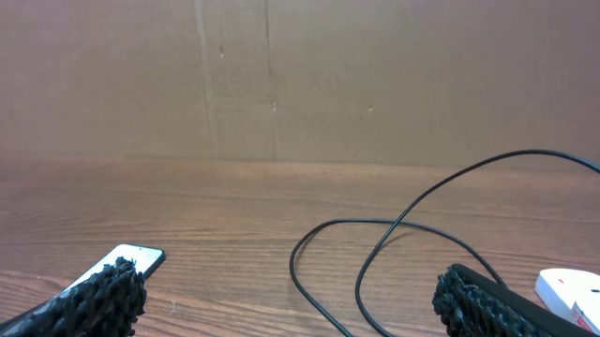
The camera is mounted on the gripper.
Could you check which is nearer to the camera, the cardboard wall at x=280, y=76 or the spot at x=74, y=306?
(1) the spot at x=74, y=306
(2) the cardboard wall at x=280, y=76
(1) the spot at x=74, y=306

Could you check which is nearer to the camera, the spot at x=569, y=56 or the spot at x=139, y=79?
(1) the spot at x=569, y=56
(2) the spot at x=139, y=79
(1) the spot at x=569, y=56

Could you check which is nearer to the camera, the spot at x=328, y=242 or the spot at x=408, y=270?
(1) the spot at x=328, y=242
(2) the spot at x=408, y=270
(2) the spot at x=408, y=270

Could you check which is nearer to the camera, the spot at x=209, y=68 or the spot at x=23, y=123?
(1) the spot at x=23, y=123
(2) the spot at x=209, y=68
(2) the spot at x=209, y=68

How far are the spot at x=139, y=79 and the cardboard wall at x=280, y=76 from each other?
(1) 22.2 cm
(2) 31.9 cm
(2) 31.9 cm

